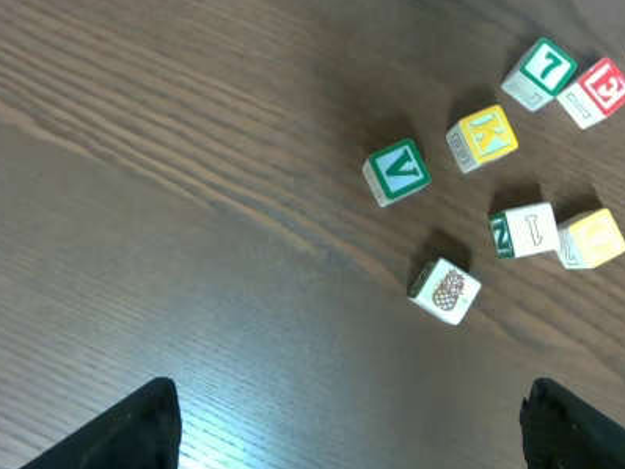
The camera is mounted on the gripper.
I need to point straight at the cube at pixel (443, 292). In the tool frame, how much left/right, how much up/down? Right by 57 mm, down by 96 mm.
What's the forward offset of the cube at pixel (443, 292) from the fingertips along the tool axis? 186 mm.
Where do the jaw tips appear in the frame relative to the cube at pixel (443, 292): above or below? Below.
